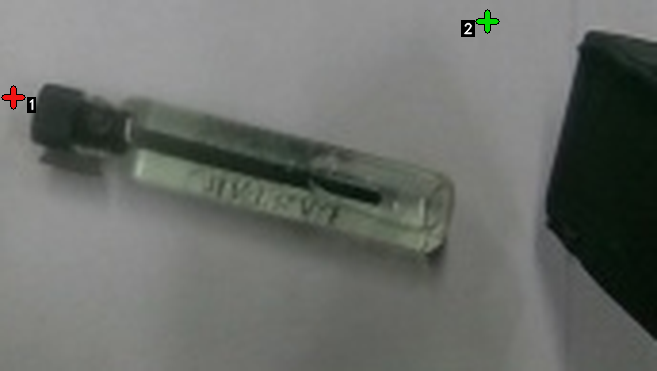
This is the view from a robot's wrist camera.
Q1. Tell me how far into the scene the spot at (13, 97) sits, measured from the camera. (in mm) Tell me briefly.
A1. It's 104 mm away.

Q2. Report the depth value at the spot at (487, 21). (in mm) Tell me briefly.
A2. I'd estimate 123 mm.

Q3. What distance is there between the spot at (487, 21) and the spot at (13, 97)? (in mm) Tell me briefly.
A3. They're about 67 mm apart.

